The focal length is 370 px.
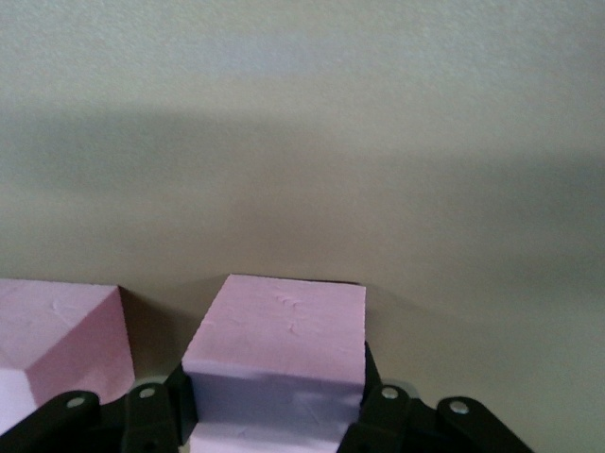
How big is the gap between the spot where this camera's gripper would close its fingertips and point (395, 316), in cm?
5.7

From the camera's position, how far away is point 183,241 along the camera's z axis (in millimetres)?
164

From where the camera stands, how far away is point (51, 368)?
0.439ft

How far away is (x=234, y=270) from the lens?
16.8 centimetres

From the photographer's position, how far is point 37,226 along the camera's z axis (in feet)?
0.543

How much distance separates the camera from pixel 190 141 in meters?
0.147

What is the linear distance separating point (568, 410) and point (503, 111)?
157mm

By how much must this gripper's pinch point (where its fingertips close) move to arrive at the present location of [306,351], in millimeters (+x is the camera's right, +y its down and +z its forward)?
(11, -20, -38)

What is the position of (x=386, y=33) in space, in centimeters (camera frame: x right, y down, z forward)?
(2.9, -7.0, 13.0)

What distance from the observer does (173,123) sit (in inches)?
5.72

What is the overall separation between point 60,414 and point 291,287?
90 millimetres

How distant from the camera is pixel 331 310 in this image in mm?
147

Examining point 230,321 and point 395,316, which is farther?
point 395,316

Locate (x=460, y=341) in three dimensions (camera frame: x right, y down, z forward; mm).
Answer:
(74, 53, 174)

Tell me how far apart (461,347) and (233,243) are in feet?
0.392

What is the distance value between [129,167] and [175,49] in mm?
51

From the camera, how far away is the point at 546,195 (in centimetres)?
14.7

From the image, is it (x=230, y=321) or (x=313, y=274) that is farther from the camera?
(x=313, y=274)

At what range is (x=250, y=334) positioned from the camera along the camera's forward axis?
0.437 ft

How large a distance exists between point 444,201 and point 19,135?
0.178m

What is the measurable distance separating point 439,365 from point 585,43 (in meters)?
0.146

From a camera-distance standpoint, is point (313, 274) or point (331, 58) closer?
point (331, 58)

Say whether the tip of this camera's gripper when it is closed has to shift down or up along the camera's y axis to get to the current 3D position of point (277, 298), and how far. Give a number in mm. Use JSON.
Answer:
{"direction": "up", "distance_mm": 34}

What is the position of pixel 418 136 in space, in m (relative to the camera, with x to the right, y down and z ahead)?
(0.044, -0.037, 0.142)

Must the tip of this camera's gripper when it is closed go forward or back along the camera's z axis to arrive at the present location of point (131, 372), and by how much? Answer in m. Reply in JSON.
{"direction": "forward", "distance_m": 0.026}
